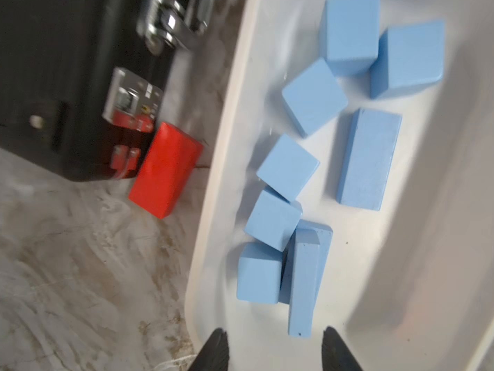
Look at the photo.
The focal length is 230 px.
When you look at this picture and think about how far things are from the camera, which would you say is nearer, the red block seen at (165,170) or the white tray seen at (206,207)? the white tray
